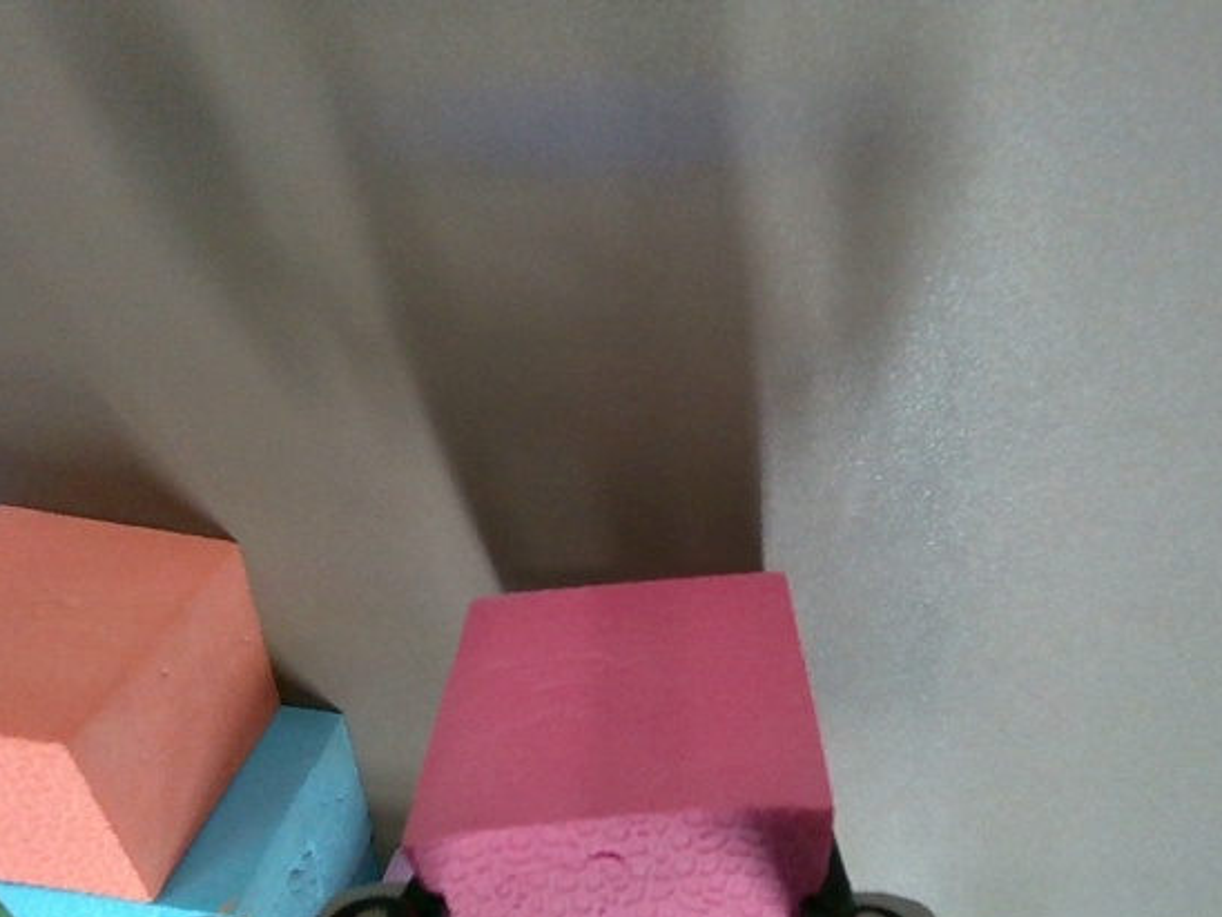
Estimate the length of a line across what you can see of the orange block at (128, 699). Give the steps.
Real size: about 8.6 cm
Edges: (128, 527), (128, 900)
Size in pixels = 900 - 527 = 373 px
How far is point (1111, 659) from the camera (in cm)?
20.4
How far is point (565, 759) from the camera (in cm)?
13.0
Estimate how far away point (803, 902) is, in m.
0.13
